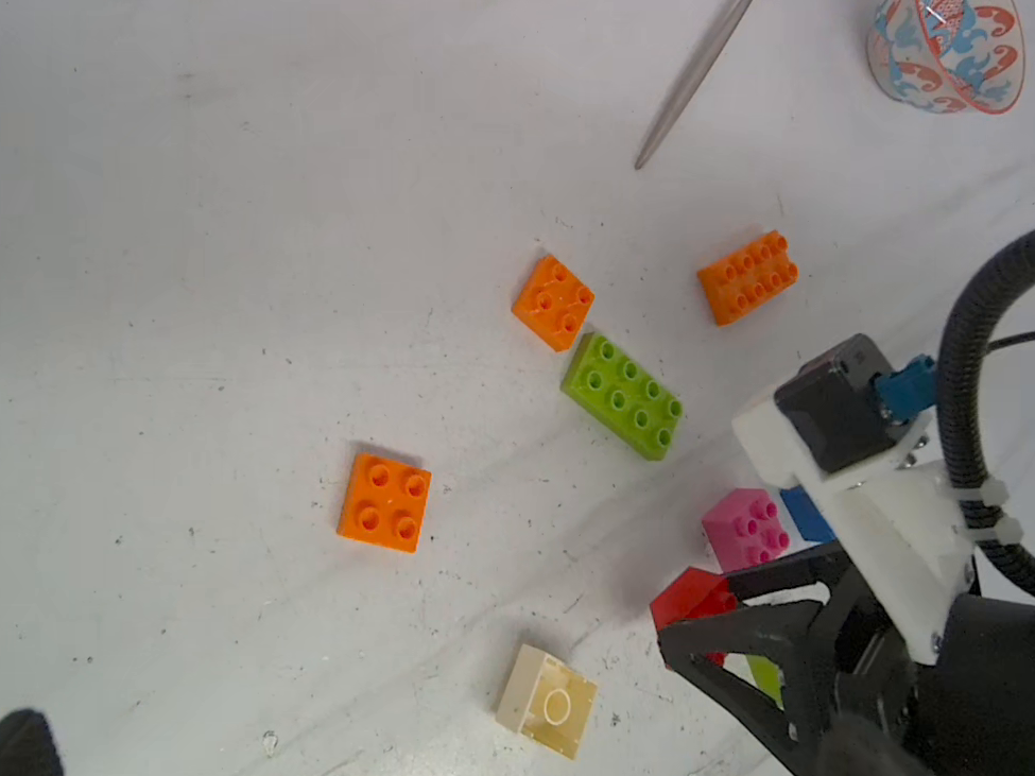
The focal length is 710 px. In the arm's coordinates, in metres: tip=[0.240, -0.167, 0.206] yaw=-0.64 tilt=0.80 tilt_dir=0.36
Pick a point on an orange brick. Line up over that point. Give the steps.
Orange brick: at (391, 489)
Going straight down, the gripper lands at: (189, 580)
Gap right in the image ≈ 0.074 m
Gap up in the image ≈ 0.030 m
Image right, in the arm's axes = (cos(yaw), sin(yaw)) = (cos(-0.64), sin(-0.64)) = (0.802, -0.597)
Image up, in the arm's axes = (-sin(yaw), cos(yaw)) = (0.597, 0.802)
Move = gap right × image right + gap up × image up = 0.074 × (0.802, -0.597) + 0.030 × (0.597, 0.802) = (0.077, -0.020) m
Target = tip + move = (0.240, -0.167) + (0.077, -0.020) = (0.317, -0.187) m
Length of the move = √(0.077² + (-0.020)²) = 0.080 m
Already lined up (within 0.02 m)? 0.080 ≥ 0.02, so no
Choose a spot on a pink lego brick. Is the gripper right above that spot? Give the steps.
Pink lego brick: at (744, 530)
Going straight down, the gripper lands at: (189, 580)
Gap right in the image ≈ 0.257 m
Gap up in the image ≈ 0.010 m
Image right, in the arm's axes = (cos(yaw), sin(yaw)) = (cos(-0.64), sin(-0.64)) = (0.802, -0.597)
Image up, in the arm's axes = (-sin(yaw), cos(yaw)) = (0.597, 0.802)
Move = gap right × image right + gap up × image up = 0.257 × (0.802, -0.597) + 0.010 × (0.597, 0.802) = (0.212, -0.145) m
Target = tip + move = (0.240, -0.167) + (0.212, -0.145) = (0.452, -0.312) m
Length of the move = √(0.212² + (-0.145)²) = 0.257 m
Lined up (within 0.02 m)? 0.257 ≥ 0.02, so no
